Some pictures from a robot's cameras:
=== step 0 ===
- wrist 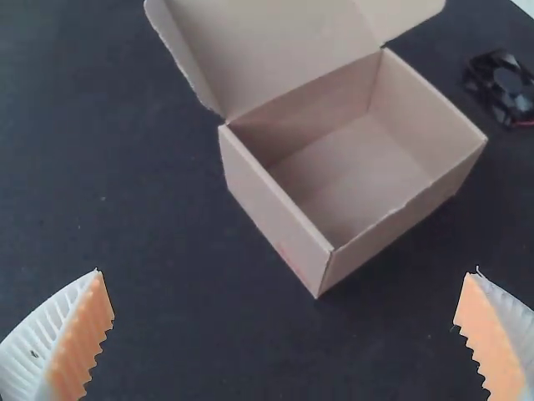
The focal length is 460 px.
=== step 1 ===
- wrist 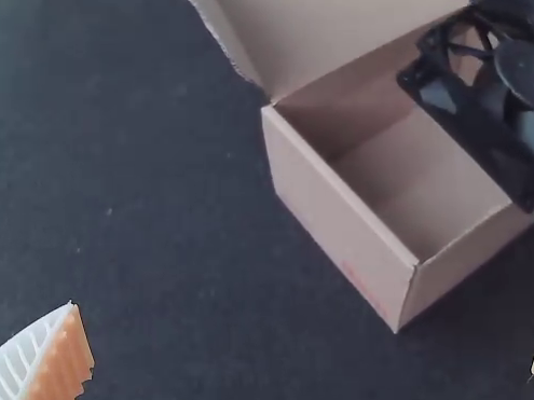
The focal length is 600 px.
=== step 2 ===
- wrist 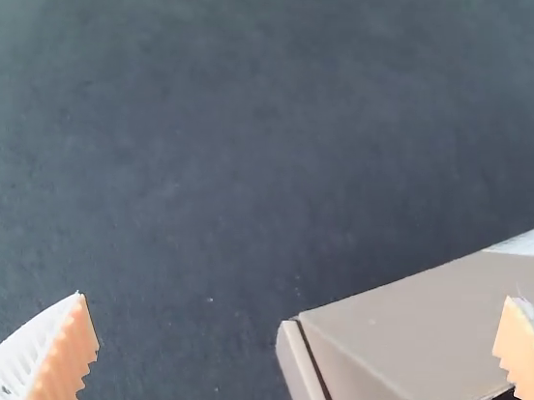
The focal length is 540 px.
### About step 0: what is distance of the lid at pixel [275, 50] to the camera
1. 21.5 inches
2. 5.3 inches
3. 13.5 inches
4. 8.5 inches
3.

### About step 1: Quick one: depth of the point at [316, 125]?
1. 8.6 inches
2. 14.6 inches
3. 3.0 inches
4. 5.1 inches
2.

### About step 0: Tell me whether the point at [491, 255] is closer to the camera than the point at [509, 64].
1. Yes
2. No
1.

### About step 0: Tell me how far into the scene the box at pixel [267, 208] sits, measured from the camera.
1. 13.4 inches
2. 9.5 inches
1.

